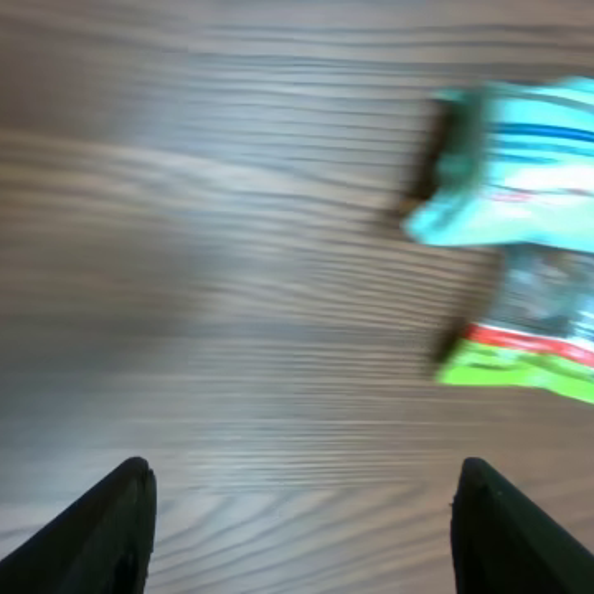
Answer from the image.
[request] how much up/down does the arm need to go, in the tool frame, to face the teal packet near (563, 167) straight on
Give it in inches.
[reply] 1 up
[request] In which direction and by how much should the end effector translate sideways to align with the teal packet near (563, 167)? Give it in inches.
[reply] 4 to the right
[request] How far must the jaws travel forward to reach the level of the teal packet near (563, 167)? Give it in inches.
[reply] 6
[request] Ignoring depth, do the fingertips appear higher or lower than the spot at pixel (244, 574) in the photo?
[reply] higher
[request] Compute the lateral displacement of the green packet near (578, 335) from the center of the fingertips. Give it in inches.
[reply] 6 to the right
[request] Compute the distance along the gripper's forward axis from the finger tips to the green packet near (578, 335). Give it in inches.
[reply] 7
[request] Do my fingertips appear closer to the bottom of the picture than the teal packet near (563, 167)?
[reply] yes
